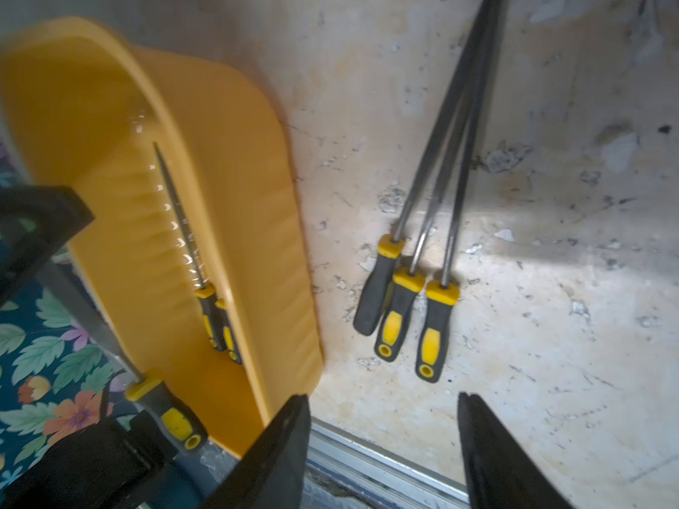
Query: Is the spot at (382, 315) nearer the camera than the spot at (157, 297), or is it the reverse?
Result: The spot at (382, 315).
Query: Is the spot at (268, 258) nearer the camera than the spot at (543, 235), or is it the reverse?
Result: The spot at (543, 235).
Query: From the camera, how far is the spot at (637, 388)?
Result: About 4.5 inches.
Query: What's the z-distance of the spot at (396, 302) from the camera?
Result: About 6.0 inches.
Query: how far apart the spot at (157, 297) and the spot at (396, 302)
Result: About 8.2 inches.
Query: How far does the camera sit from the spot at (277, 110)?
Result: About 6.2 inches.
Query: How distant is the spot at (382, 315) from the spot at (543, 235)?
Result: About 3.5 inches.
